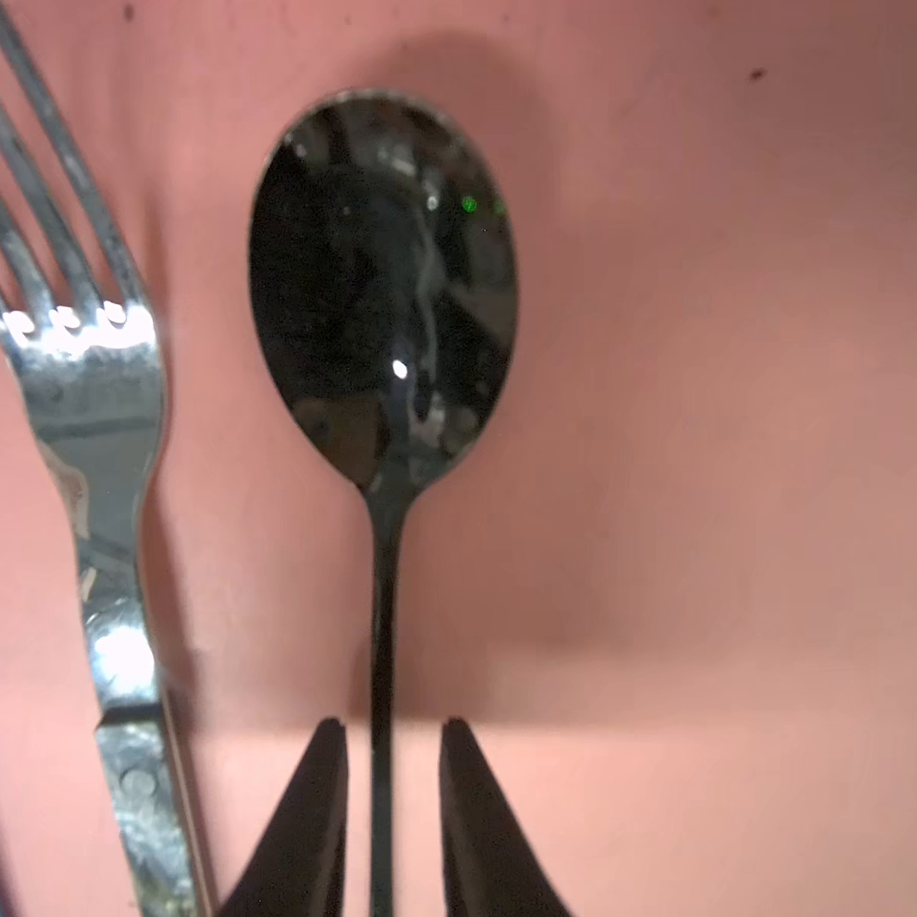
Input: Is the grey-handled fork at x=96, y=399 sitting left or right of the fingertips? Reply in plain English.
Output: To grasp the grey-handled fork at x=96, y=399, the jaws have to slide left.
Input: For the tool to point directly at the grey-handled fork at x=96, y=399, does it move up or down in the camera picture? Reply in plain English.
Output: Going by the hand-eye camera, the hand must shift toward the grey-handled fork at x=96, y=399 up.
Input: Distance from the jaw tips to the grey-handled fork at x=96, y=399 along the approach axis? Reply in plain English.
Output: The approach depth from the fingertips to the grey-handled fork at x=96, y=399 is about 1.7 cm.
